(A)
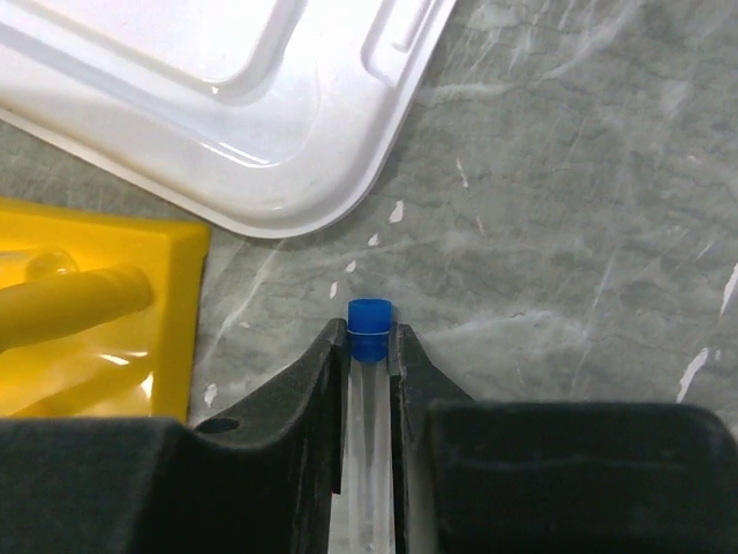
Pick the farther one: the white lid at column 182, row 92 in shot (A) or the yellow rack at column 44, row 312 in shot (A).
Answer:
The white lid.
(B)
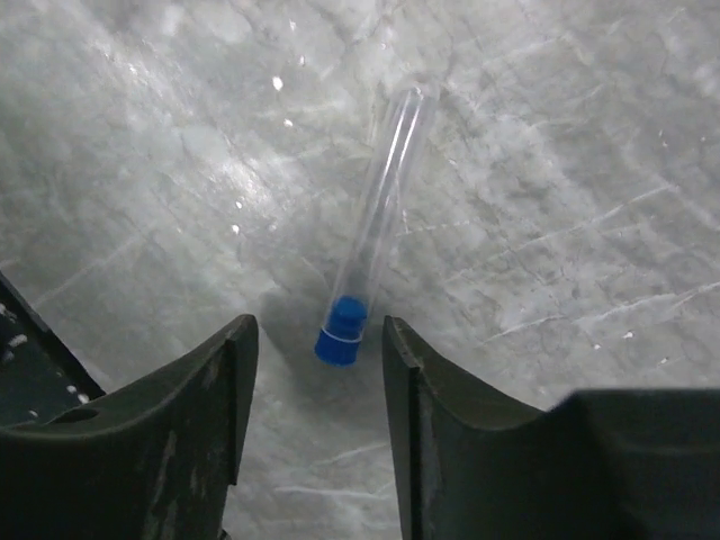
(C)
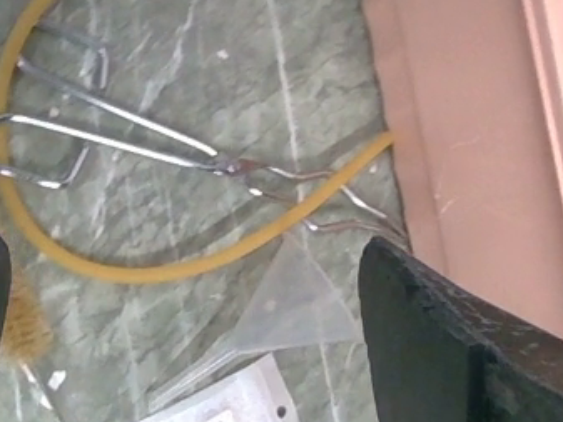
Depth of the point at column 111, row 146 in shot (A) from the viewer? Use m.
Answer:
0.143 m.
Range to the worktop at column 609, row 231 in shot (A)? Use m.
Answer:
0.145 m.
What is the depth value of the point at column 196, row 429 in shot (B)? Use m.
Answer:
0.092 m.
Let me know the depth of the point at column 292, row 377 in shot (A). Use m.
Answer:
0.103 m.
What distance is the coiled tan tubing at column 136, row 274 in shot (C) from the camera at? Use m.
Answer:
0.333 m.
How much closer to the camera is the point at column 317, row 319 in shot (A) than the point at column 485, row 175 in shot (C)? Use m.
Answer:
0.175 m.
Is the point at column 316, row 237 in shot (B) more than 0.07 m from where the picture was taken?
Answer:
Yes.
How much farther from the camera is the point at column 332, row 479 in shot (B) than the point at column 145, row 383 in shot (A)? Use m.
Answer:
0.026 m.
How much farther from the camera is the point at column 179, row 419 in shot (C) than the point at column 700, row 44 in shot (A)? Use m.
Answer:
0.211 m.
